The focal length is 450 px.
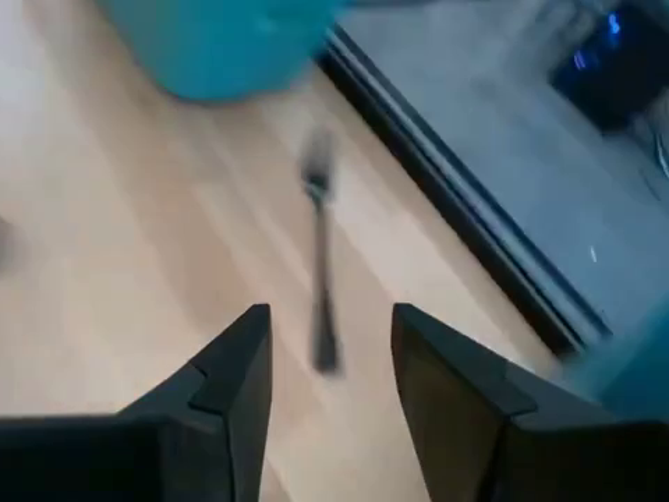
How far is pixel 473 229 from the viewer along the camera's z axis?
15.82 inches

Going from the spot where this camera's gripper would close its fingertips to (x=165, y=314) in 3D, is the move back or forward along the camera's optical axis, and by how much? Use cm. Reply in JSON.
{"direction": "forward", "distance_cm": 16.4}

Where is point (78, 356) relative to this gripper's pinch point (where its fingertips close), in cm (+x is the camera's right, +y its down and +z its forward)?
(-14.2, 4.0, 13.2)

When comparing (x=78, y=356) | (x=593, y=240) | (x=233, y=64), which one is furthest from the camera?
(x=593, y=240)

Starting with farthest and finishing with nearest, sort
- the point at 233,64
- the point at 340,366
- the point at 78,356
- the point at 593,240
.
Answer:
the point at 593,240, the point at 233,64, the point at 340,366, the point at 78,356

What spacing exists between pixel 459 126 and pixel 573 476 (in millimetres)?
2191

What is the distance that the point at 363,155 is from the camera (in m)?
0.415

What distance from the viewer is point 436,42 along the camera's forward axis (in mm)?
2422

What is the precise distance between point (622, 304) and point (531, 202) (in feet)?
1.687

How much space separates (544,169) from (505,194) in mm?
341

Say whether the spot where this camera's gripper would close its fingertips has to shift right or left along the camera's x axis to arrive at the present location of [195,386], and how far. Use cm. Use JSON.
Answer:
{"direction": "left", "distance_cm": 2.0}

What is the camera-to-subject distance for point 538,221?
1945 millimetres

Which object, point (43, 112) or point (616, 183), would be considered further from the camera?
point (616, 183)

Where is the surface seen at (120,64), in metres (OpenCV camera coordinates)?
(-0.178, -0.155, 0.363)

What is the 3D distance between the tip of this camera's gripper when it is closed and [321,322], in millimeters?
205

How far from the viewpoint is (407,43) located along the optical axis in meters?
2.313

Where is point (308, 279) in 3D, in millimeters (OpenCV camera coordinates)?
(-19, 20, 326)

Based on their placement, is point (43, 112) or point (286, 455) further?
point (43, 112)

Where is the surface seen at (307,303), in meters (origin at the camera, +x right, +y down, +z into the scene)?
(-0.019, 0.036, 0.316)

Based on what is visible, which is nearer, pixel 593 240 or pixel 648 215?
pixel 593 240

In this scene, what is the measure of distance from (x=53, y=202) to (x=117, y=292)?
0.077 meters

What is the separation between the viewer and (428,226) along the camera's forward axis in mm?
400

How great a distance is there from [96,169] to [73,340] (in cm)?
12.6

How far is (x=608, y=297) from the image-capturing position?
1.859 metres

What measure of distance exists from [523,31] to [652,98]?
2.736 feet

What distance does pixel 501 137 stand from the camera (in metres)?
2.171

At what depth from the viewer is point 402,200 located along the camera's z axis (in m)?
0.404
